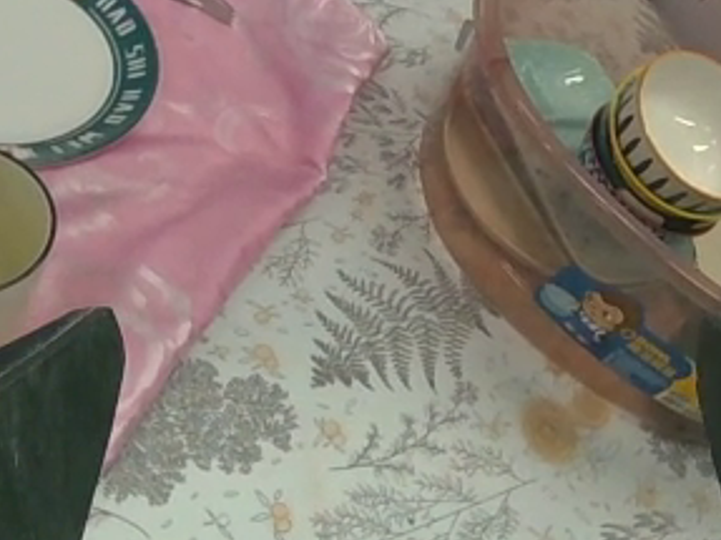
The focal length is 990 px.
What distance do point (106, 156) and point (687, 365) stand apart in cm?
37.7

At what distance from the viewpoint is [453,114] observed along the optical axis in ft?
2.420

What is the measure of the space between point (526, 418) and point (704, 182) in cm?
19.1

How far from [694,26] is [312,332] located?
1.367ft

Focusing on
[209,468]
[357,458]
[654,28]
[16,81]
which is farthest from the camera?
[654,28]

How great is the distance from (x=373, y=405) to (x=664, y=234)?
9.35 inches

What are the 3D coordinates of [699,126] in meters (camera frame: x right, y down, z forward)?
(0.230, -0.097, 0.650)

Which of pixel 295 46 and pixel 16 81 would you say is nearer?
pixel 16 81

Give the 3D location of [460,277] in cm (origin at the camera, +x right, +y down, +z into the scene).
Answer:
(7.1, 0.5, 68.5)

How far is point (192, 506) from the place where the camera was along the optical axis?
1.724ft

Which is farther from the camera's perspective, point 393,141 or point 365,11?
point 365,11

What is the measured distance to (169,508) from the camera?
520mm

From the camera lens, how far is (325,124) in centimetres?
66.5

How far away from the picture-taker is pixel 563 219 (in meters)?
0.572

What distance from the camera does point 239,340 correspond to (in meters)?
0.590

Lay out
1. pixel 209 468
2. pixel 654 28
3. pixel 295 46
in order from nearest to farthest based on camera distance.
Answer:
pixel 209 468, pixel 295 46, pixel 654 28

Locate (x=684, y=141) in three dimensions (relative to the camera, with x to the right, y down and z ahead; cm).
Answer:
(21.4, -8.4, 63.4)

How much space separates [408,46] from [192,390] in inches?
14.52

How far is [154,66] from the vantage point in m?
0.649

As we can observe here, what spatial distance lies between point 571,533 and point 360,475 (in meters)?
0.140

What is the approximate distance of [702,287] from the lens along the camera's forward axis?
0.530 m

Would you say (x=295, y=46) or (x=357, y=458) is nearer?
(x=357, y=458)

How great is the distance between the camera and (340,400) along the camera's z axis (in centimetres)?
59.4
